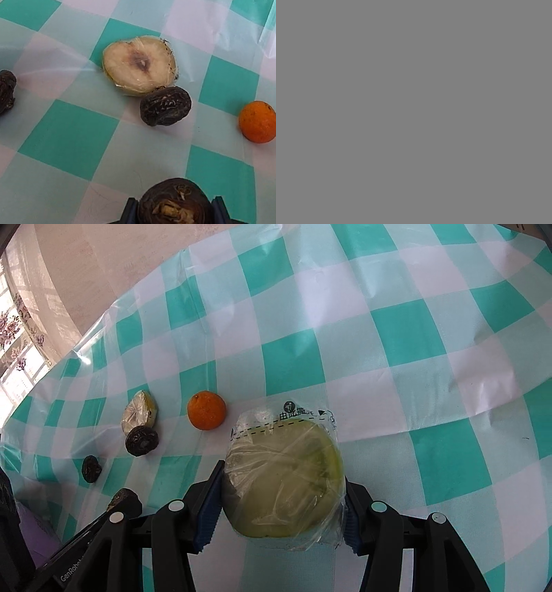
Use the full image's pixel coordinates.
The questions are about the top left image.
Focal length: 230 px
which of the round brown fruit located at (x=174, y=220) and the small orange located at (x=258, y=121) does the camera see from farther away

The small orange.

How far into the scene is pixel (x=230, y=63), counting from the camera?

23.0 cm.

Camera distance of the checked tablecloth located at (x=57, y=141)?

15.7 cm.

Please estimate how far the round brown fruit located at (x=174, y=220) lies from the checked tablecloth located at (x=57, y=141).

10.0 cm.

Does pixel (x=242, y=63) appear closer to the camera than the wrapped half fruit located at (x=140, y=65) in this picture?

No.

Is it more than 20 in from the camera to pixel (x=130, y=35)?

No.

